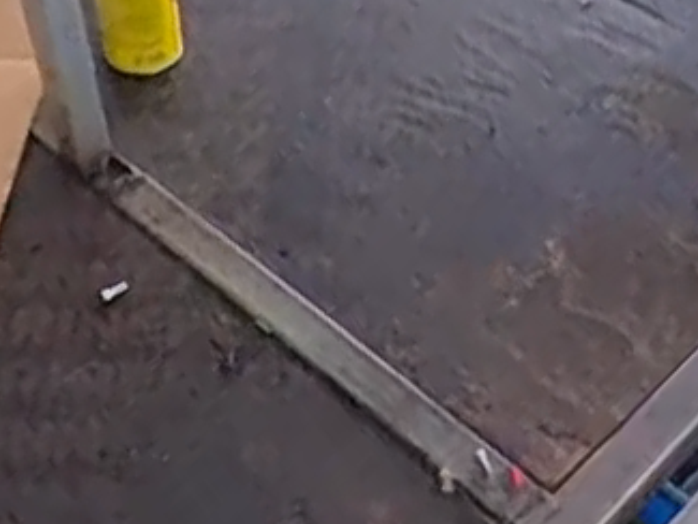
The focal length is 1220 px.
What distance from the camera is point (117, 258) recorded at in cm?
91.9

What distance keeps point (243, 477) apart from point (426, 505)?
118 millimetres

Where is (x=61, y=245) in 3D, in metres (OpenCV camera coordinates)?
(-0.214, -0.012, 0.927)

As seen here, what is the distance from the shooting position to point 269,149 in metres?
1.012

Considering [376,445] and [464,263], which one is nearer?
[376,445]

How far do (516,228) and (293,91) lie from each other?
0.249m

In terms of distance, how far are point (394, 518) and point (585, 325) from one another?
0.694ft

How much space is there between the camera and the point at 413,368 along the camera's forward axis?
2.769 feet

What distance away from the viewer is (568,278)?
0.900 metres

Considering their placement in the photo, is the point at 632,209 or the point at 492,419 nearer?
the point at 492,419

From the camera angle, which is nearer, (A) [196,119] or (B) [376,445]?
(B) [376,445]

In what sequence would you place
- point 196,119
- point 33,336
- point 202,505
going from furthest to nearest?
1. point 196,119
2. point 33,336
3. point 202,505

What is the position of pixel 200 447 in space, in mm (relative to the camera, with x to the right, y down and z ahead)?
(-96, 121, 800)

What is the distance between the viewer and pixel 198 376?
0.839m

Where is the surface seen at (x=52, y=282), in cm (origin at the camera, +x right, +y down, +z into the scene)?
(-21.5, 1.5, 90.2)

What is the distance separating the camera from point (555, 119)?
1013mm

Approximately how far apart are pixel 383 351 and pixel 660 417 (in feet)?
0.649

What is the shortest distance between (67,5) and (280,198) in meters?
0.220

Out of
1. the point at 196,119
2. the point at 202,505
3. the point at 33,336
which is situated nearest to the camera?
the point at 202,505

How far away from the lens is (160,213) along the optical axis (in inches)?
37.26

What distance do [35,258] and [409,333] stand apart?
0.284 m

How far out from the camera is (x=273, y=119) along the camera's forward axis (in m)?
1.036

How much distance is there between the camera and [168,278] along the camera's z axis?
90.1 centimetres
